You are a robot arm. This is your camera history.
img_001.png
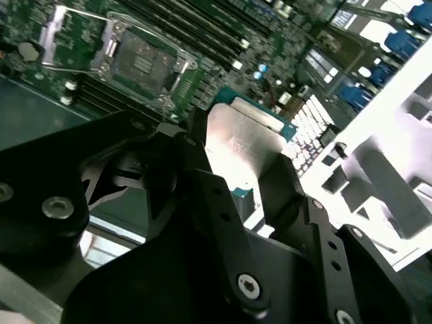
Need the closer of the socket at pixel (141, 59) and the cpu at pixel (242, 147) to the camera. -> cpu
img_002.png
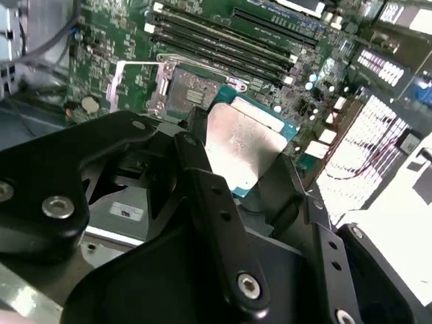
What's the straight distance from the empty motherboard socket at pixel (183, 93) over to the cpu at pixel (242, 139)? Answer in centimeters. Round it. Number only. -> 20
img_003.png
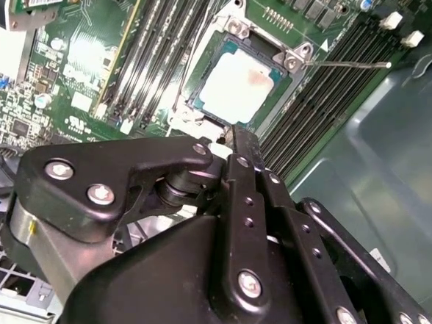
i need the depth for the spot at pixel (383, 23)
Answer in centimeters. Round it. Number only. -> 18
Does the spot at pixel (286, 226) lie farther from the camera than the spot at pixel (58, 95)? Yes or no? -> no
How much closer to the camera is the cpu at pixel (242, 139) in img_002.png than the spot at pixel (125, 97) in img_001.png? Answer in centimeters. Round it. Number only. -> 19
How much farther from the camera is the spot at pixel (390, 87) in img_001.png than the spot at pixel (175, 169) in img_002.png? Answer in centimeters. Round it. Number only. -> 7
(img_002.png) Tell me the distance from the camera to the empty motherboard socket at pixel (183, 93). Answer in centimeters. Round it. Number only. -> 33
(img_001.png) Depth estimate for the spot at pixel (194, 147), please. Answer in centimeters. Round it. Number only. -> 11
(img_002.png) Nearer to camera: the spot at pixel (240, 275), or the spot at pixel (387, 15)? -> spot at pixel (240, 275)
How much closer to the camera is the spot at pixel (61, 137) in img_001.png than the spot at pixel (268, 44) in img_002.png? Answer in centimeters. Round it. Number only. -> 21
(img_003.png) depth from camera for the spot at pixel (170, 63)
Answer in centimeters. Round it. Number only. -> 20
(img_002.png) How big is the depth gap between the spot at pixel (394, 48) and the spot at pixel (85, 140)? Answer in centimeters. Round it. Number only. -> 14
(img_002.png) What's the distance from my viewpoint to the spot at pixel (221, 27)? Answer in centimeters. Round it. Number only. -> 29
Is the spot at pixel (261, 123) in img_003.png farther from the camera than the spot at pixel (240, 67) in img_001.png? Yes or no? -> no
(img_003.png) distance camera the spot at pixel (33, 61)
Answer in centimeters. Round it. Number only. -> 20
